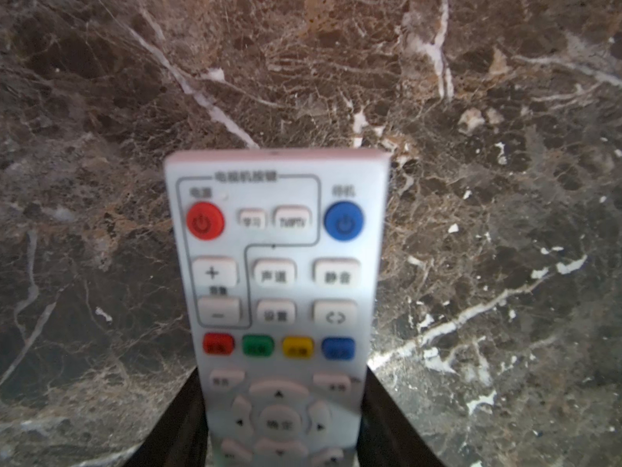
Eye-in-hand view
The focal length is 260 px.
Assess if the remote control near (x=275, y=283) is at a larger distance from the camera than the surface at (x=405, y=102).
no
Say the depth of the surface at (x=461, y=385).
6.4 inches
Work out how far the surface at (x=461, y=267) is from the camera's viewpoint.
6.4 inches
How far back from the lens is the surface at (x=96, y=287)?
4.7 inches
